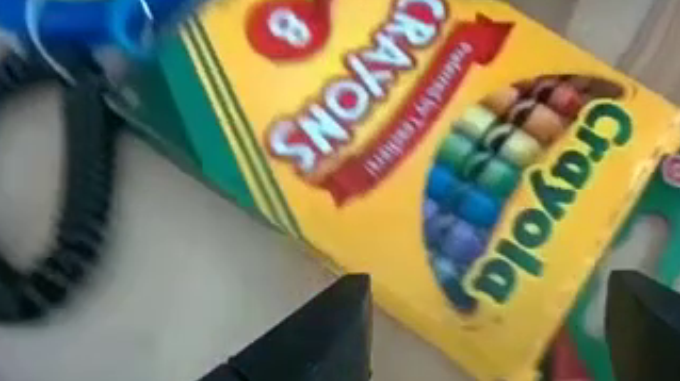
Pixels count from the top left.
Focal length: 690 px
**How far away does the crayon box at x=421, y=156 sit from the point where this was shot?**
It's about 13.5 cm away.

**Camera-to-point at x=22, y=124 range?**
Estimated at 15.3 cm.

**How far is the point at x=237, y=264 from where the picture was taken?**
Approximately 14.0 cm.

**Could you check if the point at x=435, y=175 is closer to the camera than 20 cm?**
Yes

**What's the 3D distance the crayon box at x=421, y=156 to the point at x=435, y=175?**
Best guess: 0.5 cm.

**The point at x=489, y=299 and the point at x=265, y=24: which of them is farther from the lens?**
Looks like the point at x=265, y=24.

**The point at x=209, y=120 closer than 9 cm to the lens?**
No

